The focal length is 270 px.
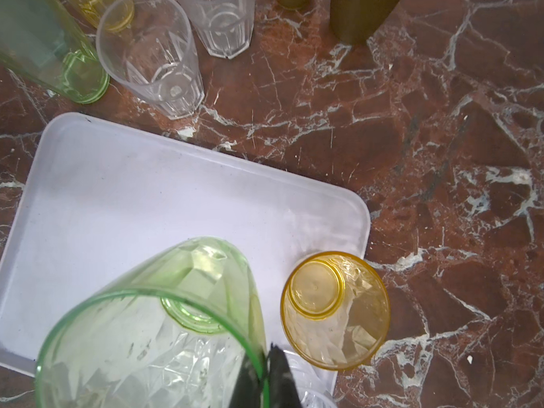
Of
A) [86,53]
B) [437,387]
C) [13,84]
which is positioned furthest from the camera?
[13,84]

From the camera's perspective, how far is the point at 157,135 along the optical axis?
30.0 cm

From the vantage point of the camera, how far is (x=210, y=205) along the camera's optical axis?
305 millimetres

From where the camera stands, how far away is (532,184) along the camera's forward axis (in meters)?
0.32

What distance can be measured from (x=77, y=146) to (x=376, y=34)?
14.86 inches

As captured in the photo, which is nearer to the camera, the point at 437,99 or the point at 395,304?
the point at 395,304

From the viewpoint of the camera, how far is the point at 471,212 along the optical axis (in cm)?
31.3

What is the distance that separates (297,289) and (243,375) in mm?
224

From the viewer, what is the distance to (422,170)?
316mm

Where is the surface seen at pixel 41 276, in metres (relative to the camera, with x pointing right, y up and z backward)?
(-0.262, -0.077, -0.294)

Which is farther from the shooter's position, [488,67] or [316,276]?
[488,67]

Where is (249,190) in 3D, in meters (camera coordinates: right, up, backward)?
(-0.027, 0.014, -0.307)

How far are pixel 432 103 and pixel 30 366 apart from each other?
0.53 metres

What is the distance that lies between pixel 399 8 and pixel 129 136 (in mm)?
354

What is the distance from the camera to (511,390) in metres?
0.30

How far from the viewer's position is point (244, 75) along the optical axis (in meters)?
0.33

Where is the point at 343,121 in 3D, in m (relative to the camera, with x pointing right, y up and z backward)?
(0.083, 0.090, -0.321)

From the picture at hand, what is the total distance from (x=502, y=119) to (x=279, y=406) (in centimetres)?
39.4

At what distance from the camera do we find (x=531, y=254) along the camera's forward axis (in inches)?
12.19

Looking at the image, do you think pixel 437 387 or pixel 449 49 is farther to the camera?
pixel 449 49

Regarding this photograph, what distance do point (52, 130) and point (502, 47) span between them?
53.7 centimetres

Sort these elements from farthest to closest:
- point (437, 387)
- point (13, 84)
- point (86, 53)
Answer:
point (13, 84), point (437, 387), point (86, 53)

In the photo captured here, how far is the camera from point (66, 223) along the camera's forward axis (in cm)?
30.0
